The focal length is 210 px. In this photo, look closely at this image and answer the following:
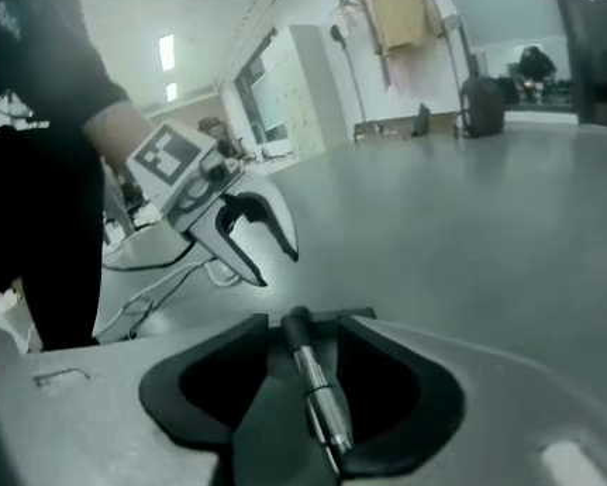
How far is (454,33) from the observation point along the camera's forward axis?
3.240 ft

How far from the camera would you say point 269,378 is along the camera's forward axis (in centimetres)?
34.5

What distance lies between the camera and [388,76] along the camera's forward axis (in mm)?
1408

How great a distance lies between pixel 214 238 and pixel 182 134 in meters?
0.12

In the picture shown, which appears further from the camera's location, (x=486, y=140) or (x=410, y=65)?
(x=410, y=65)

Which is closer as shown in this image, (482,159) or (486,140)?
(482,159)

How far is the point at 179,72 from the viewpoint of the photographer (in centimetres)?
353.2

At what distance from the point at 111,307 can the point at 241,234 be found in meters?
0.60

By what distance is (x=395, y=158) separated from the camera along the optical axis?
1156 millimetres

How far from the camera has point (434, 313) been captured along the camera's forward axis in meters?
0.35

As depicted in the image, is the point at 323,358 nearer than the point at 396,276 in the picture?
Yes

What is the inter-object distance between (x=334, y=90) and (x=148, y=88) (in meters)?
4.62

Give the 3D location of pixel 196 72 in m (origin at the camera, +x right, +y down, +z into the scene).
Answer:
(-2.755, -4.220, 3.967)

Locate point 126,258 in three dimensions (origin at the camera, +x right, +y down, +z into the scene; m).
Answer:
(-1.033, 0.126, 1.042)

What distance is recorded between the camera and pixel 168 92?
389.8cm

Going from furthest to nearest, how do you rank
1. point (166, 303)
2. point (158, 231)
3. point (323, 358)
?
point (158, 231), point (166, 303), point (323, 358)

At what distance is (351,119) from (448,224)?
2.40 meters

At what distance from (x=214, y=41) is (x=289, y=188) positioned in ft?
14.00

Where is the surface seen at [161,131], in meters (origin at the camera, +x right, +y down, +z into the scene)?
(-0.151, -0.112, 0.178)

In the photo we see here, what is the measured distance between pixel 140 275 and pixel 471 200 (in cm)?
130.3

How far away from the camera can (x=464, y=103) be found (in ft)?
3.58

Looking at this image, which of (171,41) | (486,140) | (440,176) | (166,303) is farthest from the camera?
(171,41)

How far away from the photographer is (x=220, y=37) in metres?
2.79
